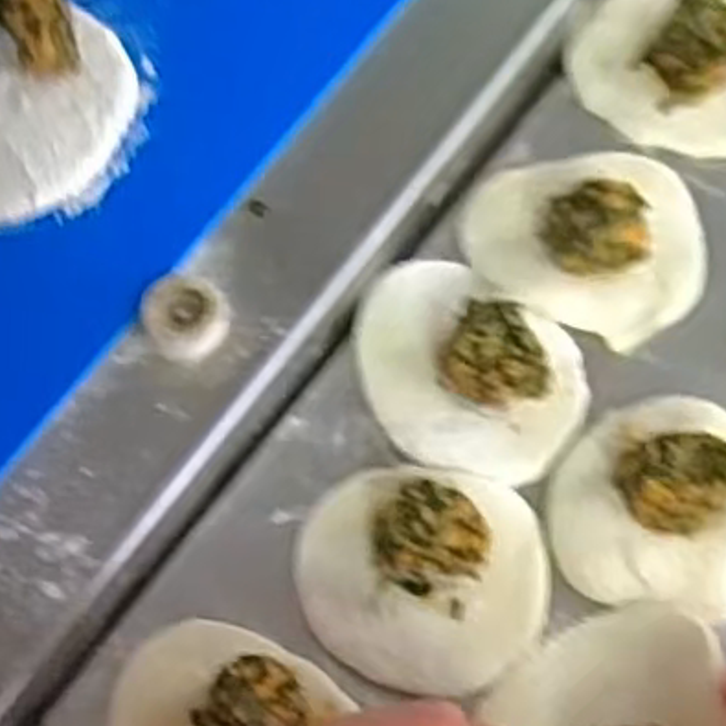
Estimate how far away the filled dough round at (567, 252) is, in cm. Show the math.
Opposite edges: (458, 249), (706, 249)
Real size ~ 10.3 cm
Apparent size = 706 - 458 = 248 px
Focal length ~ 1150 px
Distance = focal length * real size / apparent size = 1150 * 10.3 / 248 = 47.8 cm
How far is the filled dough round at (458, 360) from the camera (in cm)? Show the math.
Opposite edges: (359, 305), (572, 439)
Real size ~ 10.1 cm
Apparent size = sqrt((572 - 359)**2 + (439 - 305)**2) = 252 px
Distance = focal length * real size / apparent size = 1150 * 10.1 / 252 = 46.1 cm
